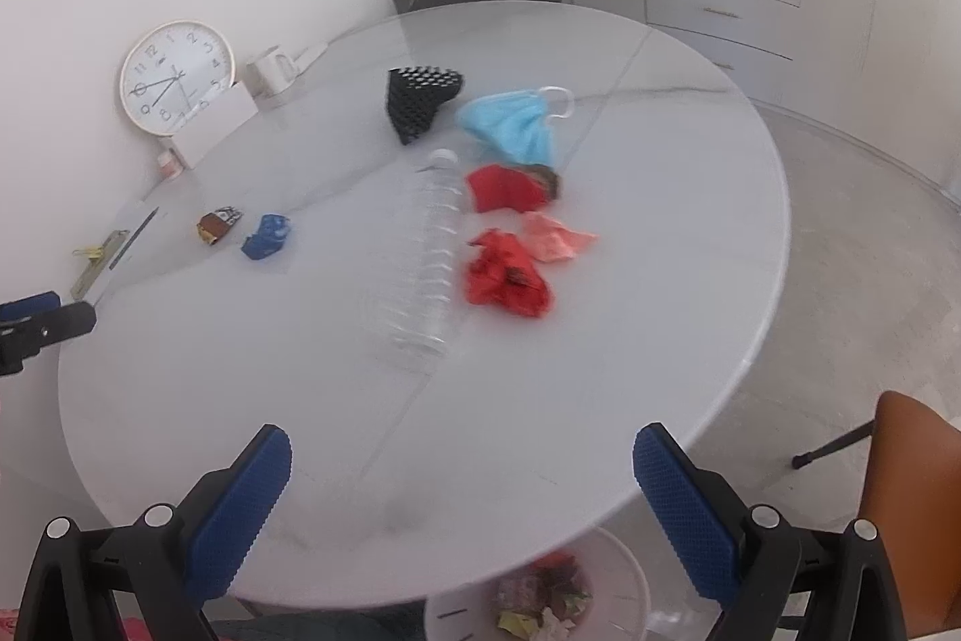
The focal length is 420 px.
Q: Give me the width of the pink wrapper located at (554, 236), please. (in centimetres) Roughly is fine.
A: 4 cm
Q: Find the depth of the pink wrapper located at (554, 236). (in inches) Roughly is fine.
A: 13 in
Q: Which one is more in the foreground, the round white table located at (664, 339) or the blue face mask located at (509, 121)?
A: the round white table
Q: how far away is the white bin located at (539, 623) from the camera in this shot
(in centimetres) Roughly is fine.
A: 52 cm
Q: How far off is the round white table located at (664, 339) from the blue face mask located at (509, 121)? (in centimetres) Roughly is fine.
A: 25 cm
